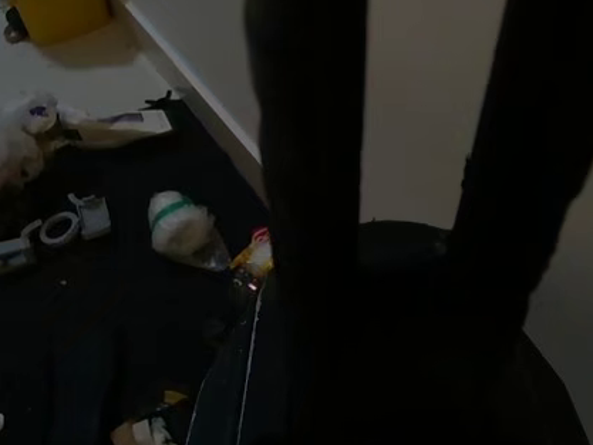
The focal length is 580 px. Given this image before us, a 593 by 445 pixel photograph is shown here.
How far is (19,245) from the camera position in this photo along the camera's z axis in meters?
0.813

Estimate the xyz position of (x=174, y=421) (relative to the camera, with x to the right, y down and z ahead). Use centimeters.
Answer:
(-13.6, 22.2, 68.6)

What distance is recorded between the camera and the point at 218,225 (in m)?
0.854

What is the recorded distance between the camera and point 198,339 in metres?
0.750

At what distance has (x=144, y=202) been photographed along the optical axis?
0.882 metres

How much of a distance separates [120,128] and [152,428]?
465 mm

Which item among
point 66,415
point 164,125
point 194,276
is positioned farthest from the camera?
point 164,125

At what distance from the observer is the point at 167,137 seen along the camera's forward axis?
96.0cm

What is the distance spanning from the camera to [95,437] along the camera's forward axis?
663 mm

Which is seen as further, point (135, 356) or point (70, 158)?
point (70, 158)

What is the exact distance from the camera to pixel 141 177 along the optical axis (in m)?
0.910

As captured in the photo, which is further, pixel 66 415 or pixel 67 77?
pixel 67 77

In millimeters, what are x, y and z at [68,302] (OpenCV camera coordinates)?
(-295, 102, 784)

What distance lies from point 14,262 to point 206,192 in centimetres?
27.6

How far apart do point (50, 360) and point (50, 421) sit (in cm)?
7.7

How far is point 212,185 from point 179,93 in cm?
22.4

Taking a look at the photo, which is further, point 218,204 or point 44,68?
point 44,68

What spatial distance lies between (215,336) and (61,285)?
228mm

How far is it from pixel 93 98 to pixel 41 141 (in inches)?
7.35

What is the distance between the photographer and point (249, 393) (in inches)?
2.84

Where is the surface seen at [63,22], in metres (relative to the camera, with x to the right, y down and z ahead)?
(-0.454, -0.392, 1.123)

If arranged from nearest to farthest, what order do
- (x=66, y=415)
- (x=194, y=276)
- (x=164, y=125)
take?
(x=66, y=415) < (x=194, y=276) < (x=164, y=125)

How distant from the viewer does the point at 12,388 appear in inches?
28.04
